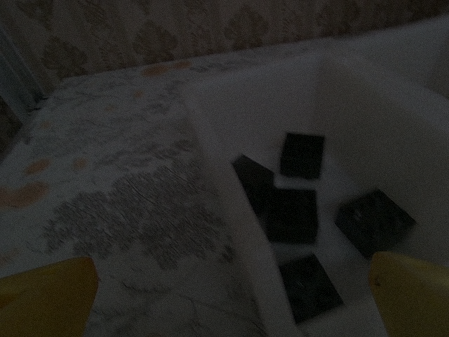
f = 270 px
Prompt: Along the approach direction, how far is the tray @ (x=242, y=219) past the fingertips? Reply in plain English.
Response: Depth-wise, along the approach, the tray @ (x=242, y=219) lies in front of the fingers by 20 mm.

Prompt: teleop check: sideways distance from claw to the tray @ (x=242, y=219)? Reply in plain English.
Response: Relative to the jaws, the side-to-side position of the tray @ (x=242, y=219) is 4 mm to the right.

